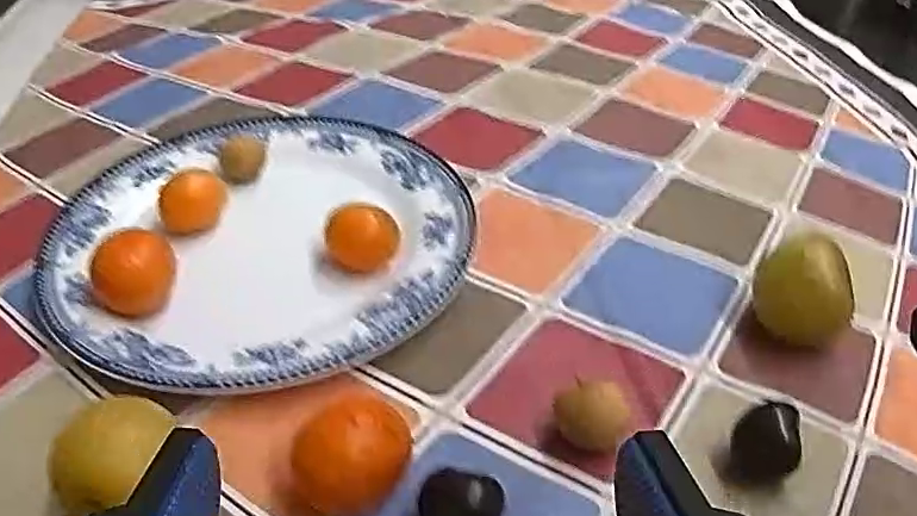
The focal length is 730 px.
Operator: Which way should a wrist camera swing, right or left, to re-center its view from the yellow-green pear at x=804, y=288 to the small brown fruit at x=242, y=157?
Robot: left
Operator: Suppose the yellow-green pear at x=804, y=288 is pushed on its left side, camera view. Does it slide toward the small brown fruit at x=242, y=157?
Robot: no
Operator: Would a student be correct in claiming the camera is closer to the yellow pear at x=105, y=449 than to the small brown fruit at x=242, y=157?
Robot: yes
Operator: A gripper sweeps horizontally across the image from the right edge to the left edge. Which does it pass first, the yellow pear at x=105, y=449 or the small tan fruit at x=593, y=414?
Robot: the small tan fruit
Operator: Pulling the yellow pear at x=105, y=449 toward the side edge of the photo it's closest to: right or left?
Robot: left
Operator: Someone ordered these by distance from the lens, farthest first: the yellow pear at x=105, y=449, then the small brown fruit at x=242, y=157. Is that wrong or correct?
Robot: wrong
